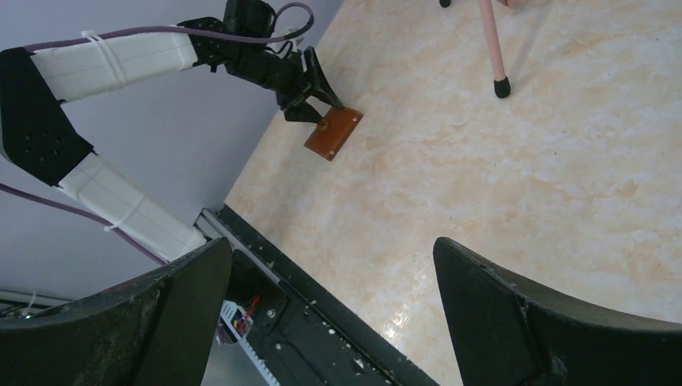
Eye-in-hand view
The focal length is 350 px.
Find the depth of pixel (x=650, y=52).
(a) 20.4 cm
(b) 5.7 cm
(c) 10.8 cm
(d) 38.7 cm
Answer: d
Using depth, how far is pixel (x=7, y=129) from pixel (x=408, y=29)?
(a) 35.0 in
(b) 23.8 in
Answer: b
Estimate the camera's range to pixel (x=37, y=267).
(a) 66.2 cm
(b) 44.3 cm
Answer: a
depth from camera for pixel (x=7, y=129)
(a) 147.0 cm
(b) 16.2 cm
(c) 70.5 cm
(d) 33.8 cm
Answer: d
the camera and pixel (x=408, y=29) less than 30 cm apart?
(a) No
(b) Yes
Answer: a
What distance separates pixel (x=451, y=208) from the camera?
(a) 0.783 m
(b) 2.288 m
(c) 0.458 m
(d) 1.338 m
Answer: c
